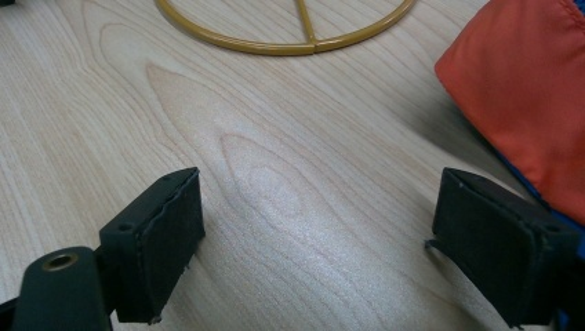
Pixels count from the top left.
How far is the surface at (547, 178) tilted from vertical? ~31 degrees
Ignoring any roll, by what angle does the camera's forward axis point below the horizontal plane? ~61 degrees
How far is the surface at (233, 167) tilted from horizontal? ~0 degrees
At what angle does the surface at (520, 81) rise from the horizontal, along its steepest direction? ~57 degrees
